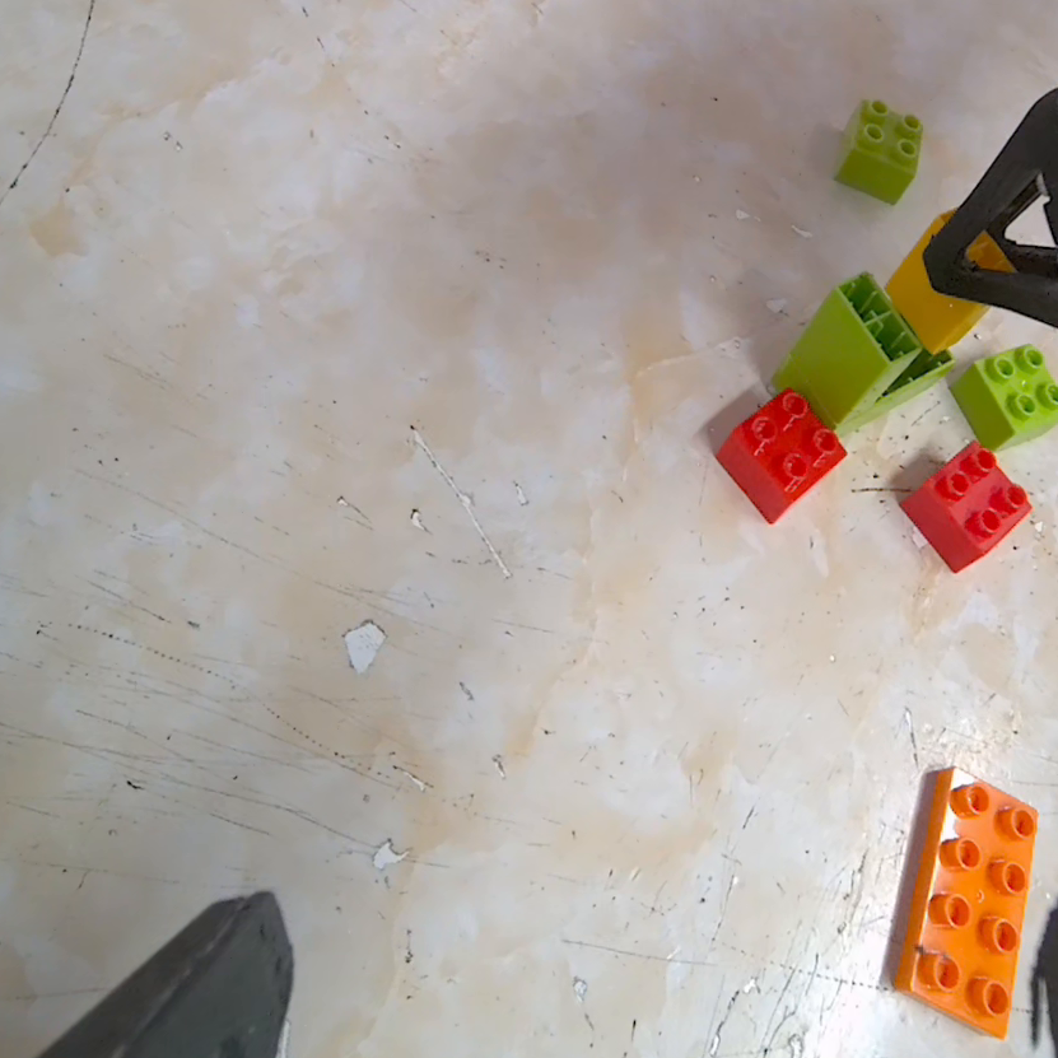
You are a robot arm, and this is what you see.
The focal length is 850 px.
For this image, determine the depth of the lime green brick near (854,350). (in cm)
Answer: about 29.4 centimetres
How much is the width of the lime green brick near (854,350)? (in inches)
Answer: about 1.7 inches
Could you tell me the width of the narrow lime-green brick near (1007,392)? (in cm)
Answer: about 3.7 centimetres
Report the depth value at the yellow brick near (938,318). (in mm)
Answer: about 312 millimetres
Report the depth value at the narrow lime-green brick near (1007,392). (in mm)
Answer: about 333 millimetres
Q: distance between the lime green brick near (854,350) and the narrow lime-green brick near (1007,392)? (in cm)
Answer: about 8.0 centimetres
